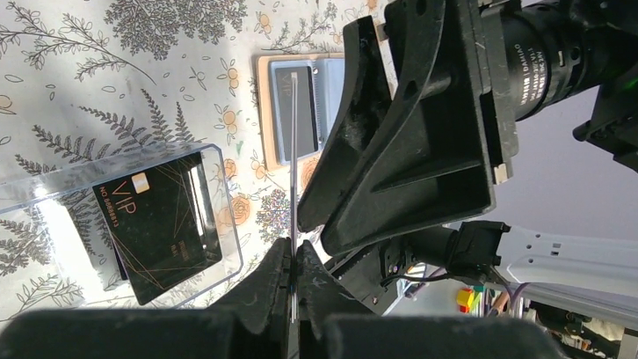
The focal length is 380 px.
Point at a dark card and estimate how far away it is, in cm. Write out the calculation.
Pixel: (147, 199)
Edges: (115, 246), (199, 216)
Apparent size = √((199 − 115)² + (246 − 216)²) = 89 px
Physical size ≈ 5.6 cm
Depth = focal length × physical size / apparent size = 380 × 5.6 / 89 = 23.9 cm
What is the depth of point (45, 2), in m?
0.215
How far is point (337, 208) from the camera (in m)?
0.172
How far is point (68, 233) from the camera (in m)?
0.240
